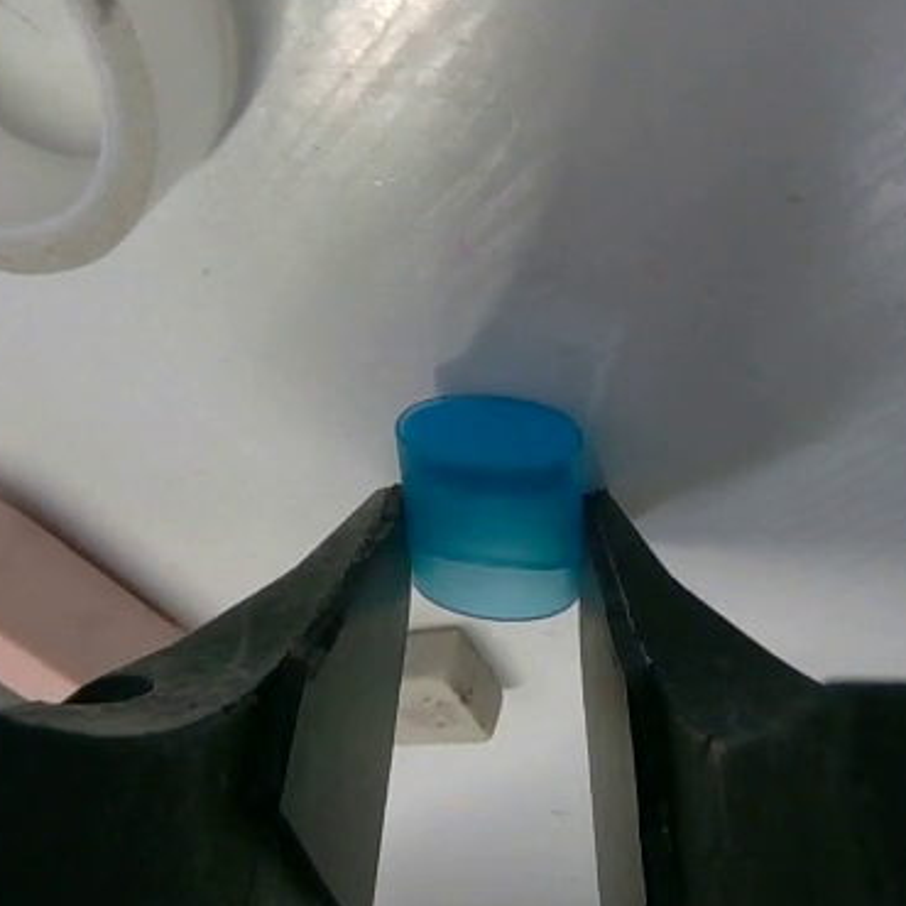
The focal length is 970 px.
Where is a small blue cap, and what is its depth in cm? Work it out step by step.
Location: (493, 464)
Edges: (405, 508), (581, 508)
Span in pixels = 581 - 405 = 176 px
Actual span ~ 2.6 cm
Depth = focal length * actual span / span in pixels = 970 * 2.6 / 176 = 14.3 cm
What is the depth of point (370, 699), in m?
0.102
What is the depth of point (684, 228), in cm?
11.3
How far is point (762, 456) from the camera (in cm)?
13.3
